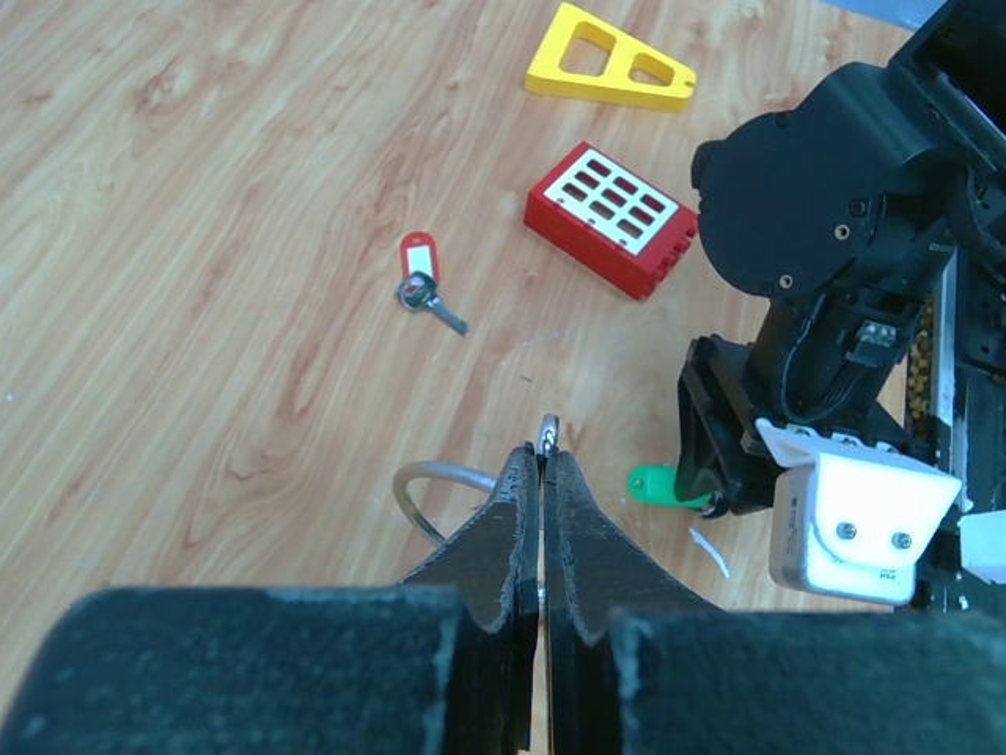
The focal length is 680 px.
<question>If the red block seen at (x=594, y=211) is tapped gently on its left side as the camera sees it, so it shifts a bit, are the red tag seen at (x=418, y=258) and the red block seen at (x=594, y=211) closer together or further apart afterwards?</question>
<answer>further apart</answer>
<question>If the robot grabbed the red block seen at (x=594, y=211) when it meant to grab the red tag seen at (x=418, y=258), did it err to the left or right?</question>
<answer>right</answer>
